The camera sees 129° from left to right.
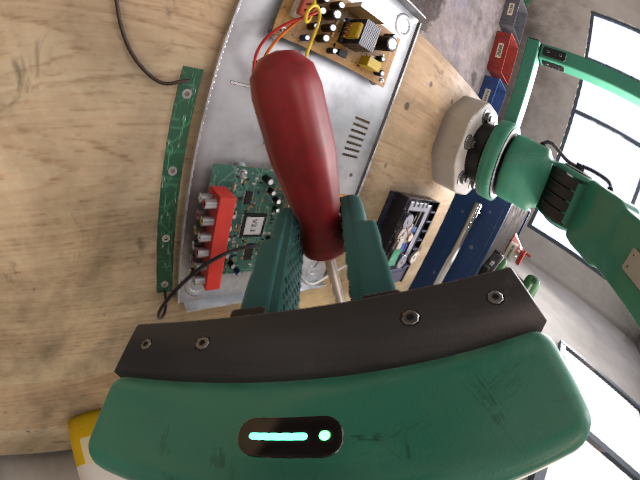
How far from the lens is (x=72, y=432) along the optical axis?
0.659ft

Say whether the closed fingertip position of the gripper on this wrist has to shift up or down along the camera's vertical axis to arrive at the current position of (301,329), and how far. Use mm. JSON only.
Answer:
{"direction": "down", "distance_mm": 33}

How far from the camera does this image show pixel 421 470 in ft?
0.102

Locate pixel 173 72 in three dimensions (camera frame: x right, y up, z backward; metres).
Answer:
(-0.102, 0.117, -0.157)

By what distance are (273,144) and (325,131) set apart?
22mm

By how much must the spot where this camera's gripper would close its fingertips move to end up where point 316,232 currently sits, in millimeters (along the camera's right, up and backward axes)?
(-2, -9, 19)

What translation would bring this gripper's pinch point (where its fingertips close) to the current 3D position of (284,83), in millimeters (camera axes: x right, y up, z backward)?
(-14, 45, 60)

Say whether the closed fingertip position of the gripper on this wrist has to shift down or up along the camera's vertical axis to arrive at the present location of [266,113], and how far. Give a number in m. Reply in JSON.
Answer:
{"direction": "up", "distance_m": 0.036}

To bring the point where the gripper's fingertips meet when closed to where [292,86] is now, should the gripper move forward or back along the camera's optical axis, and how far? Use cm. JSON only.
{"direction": "back", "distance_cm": 5.9}

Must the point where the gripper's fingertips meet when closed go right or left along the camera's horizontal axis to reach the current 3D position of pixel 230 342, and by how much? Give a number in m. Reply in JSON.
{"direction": "left", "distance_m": 0.022}

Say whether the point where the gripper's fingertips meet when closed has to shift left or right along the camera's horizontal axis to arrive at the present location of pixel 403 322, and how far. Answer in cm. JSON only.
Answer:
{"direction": "right", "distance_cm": 1.7}

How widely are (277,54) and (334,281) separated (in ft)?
0.388

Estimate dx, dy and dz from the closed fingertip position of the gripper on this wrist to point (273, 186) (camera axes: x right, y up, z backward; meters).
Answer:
(-0.042, 0.036, -0.097)

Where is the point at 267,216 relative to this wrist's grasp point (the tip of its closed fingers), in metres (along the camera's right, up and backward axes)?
(-0.050, 0.010, -0.111)

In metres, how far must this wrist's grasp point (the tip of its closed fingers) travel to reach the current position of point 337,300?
0.052

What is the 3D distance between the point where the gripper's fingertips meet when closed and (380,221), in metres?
0.266

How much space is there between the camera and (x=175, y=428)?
0.044 m

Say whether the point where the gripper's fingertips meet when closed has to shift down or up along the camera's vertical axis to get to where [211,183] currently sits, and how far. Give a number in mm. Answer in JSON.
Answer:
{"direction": "up", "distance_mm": 32}

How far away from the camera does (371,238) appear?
10.7 cm

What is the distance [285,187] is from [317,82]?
0.047m
